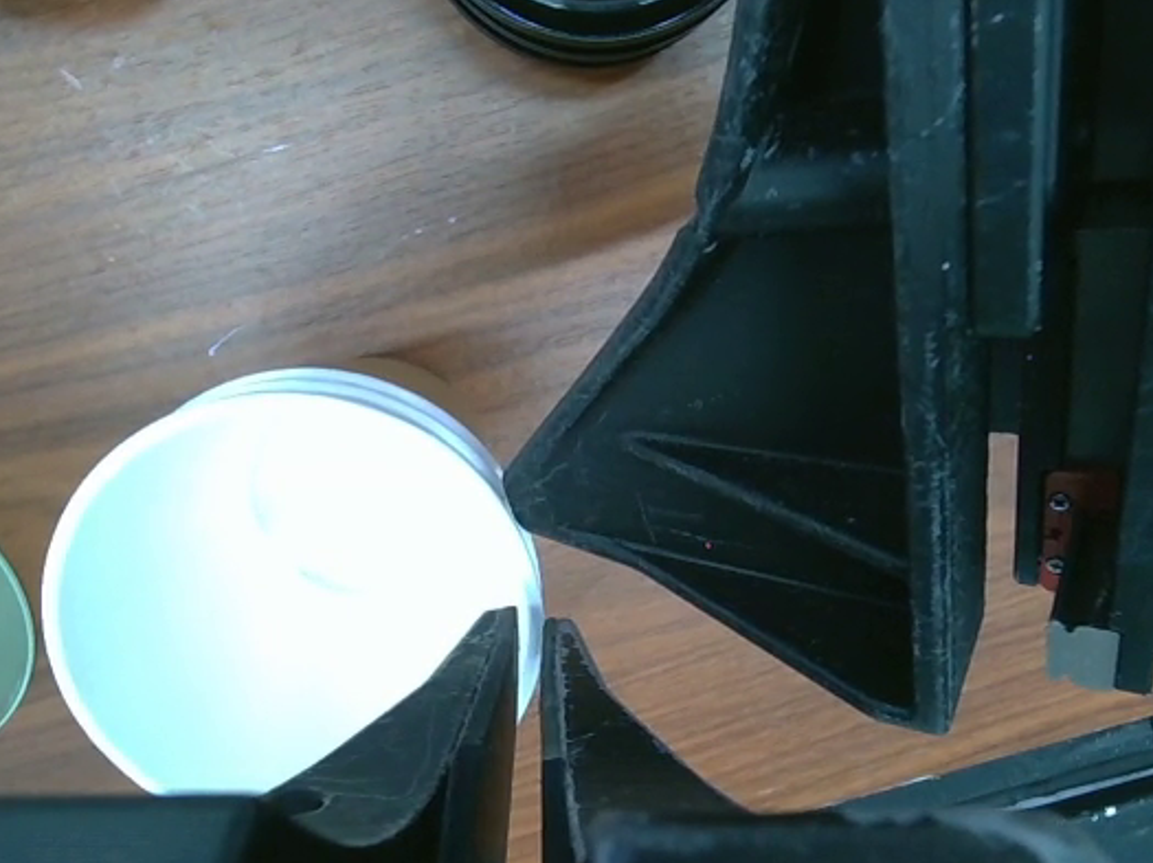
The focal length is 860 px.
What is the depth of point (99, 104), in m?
0.226
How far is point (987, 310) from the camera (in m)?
0.068
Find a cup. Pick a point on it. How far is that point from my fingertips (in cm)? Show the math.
Where the fingertips would meet: pixel (528, 627), depth ≈ 14.8 cm
Cup: pixel (271, 565), depth ≈ 17.8 cm
Forward = object depth - fingertip depth = 17.8 - 14.8 = 3.0 cm
Right of the fingertips ≈ -5.5 cm
Down from the fingertips ≈ -0.8 cm
Straight-line distance = sqrt(forward^2 + right^2 + down^2) = sqrt(3.0^2 + (-5.5)^2 + (-0.8)^2) = 6.3 cm
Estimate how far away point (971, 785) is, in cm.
32.6
